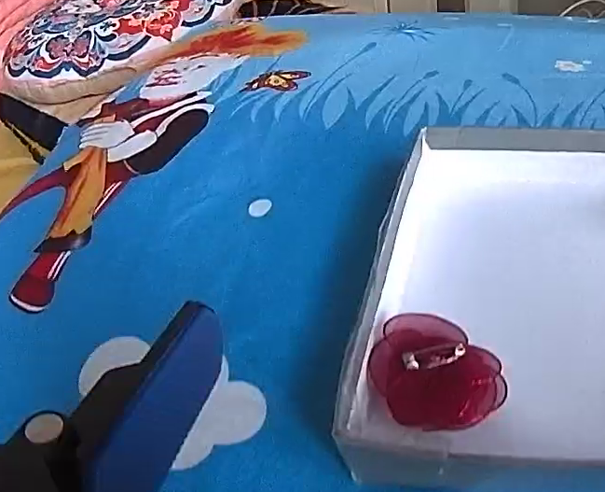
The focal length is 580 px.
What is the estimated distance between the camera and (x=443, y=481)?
16.6 centimetres

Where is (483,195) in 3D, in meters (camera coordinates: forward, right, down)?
(0.265, 0.086, -0.024)

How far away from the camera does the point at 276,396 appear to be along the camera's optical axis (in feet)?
0.719

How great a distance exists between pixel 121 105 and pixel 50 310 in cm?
19.9

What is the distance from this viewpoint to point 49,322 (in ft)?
0.892

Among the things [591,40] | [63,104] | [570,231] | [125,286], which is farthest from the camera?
[63,104]

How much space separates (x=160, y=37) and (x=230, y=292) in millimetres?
486

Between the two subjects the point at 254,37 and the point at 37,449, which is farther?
the point at 254,37

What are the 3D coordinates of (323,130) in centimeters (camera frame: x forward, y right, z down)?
(35.3, 1.3, -7.1)

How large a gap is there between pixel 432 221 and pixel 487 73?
6.73 inches

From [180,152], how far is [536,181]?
220 millimetres

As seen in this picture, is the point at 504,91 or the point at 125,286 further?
the point at 504,91

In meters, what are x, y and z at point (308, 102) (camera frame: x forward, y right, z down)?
(0.383, 0.002, -0.096)

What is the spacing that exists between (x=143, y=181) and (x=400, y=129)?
0.163m

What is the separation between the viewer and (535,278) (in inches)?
8.96

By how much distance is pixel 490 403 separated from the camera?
17.4 cm

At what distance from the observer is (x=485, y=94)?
35.6 cm

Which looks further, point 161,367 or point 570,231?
point 570,231

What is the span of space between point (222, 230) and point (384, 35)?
230mm

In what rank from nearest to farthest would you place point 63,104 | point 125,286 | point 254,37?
point 125,286 → point 254,37 → point 63,104

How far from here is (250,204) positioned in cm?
31.2

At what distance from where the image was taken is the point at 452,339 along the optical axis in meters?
0.193

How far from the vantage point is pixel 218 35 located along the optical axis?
499mm
